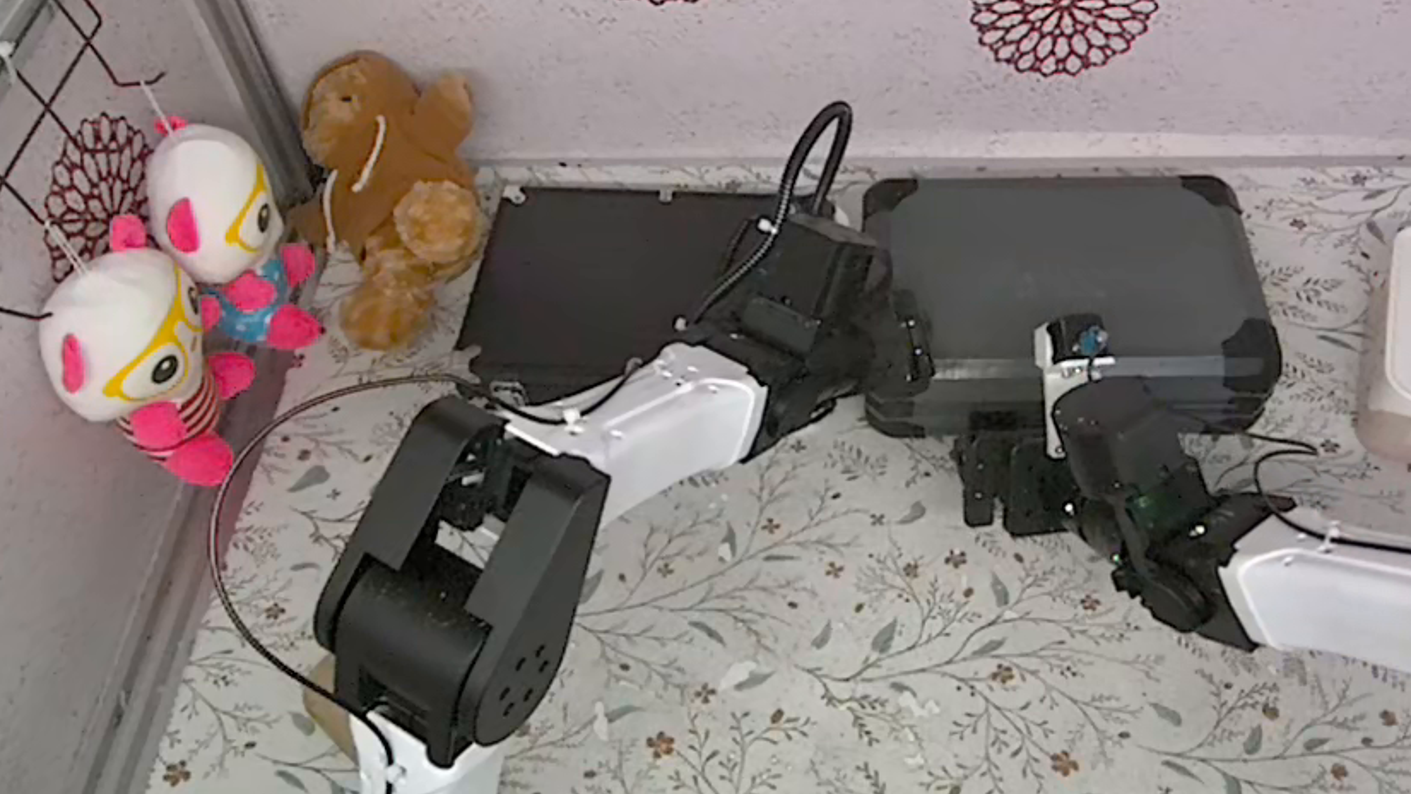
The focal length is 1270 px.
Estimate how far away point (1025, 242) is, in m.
1.058
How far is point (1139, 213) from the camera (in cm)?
107.7
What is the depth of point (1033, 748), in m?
0.884
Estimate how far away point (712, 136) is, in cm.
125.4
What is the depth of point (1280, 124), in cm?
126.6
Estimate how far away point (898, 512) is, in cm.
100.5
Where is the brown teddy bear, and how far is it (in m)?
(397, 209), 1.006 m
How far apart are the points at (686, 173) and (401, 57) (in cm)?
28.3
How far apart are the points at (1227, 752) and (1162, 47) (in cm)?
63.2
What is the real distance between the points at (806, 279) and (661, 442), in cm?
18.4
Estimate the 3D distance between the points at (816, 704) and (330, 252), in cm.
61.6
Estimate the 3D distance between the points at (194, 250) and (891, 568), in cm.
57.4
